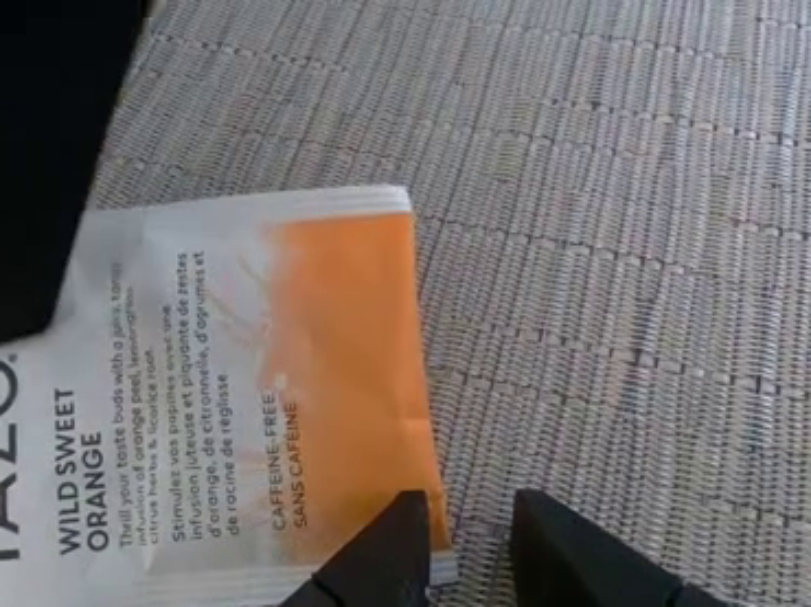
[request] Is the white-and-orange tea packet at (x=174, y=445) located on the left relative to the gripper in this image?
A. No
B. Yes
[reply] B.
